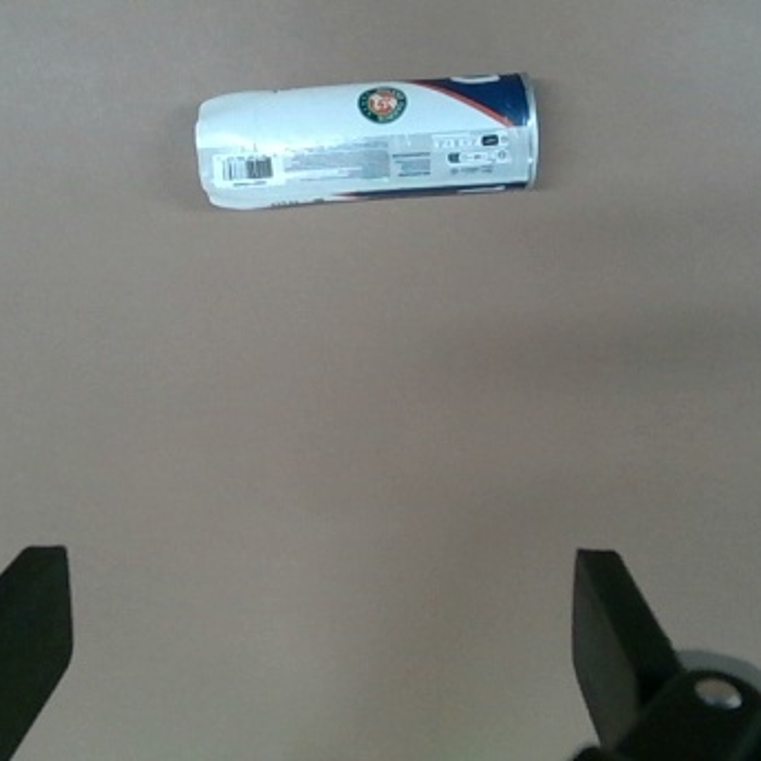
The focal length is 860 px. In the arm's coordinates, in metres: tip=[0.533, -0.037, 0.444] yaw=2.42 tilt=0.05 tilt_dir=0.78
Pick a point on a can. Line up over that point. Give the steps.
Can: pixel (459, 133)
Where the gripper would land: (363, 278)
Error right in the picture: about 0.062 m
Error up in the picture: about 0.098 m
Picture right, in the arm's axes = (cos(yaw), sin(yaw)) = (cos(2.42), sin(2.42)) = (-0.751, 0.661)
Picture up, in the arm's axes = (-sin(yaw), cos(yaw)) = (-0.661, -0.751)
Move = error right * picture right + error up * picture up = 0.062 * (-0.751, 0.661) + 0.098 * (-0.661, -0.751) = (-0.111, -0.033) m
Goal = tip + move = (0.533, -0.037) + (-0.111, -0.033) = (0.422, -0.070) m
Distance to move = sqrt((-0.111)^2 + (-0.033)^2) = 0.116 m
Lined up before the move (within 0.02 m)? 0.116 >= 0.02, so no
